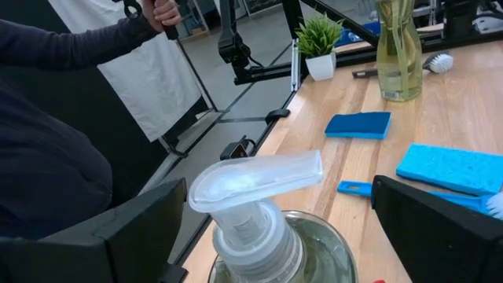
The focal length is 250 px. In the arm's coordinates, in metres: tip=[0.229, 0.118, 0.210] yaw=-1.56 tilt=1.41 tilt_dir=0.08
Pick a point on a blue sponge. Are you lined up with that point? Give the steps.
Blue sponge: pixel (465, 171)
Where the gripper would land if lowered straight down: (291, 217)
Error right in the picture ≈ 0.187 m
Error up in the picture ≈ 0.161 m
Picture right, in the arm's axes = (cos(yaw), sin(yaw)) = (cos(-1.56), sin(-1.56)) = (0.011, -1.000)
Picture up, in the arm's axes = (-sin(yaw), cos(yaw)) = (1.000, 0.011)
Move = error right · picture right + error up · picture up = 0.187 · (0.011, -1.000) + 0.161 · (1.000, 0.011) = (0.163, -0.185) m
New position = tip + move = (0.229, 0.118) + (0.163, -0.185) = (0.392, -0.067) m
Length of the move = √(0.163² + (-0.185)²) = 0.247 m
Lined up (within 0.02 m)? 0.247 ≥ 0.02, so no
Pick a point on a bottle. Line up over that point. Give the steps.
Bottle: pixel (398, 45)
Where the gripper would land if lowered straight down: (291, 217)
Error right in the picture ≈ 0.222 m
Error up in the picture ≈ 0.379 m
Picture right, in the arm's axes = (cos(yaw), sin(yaw)) = (cos(-1.56), sin(-1.56)) = (0.011, -1.000)
Picture up, in the arm's axes = (-sin(yaw), cos(yaw)) = (1.000, 0.011)
Move = error right · picture right + error up · picture up = 0.222 · (0.011, -1.000) + 0.379 · (1.000, 0.011) = (0.381, -0.218) m
New position = tip + move = (0.229, 0.118) + (0.381, -0.218) = (0.610, -0.100) m
Length of the move = √(0.381² + (-0.218)²) = 0.439 m
Lined up before the move (within 0.02 m)? 0.439 ≥ 0.02, so no
